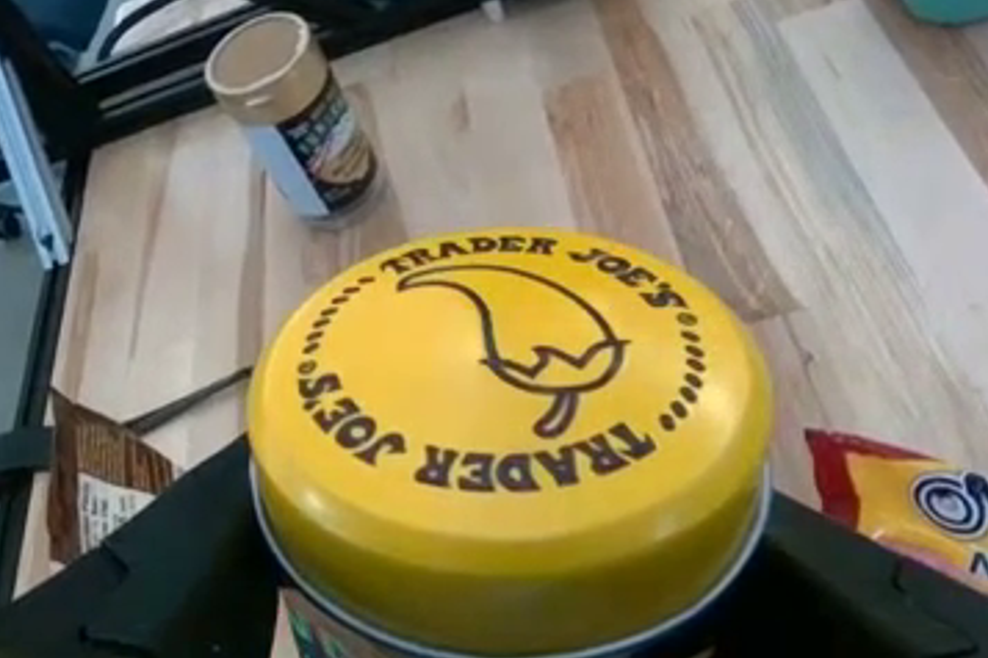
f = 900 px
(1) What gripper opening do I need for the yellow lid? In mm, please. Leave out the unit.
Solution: 43
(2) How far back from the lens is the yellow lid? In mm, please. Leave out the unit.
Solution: 75
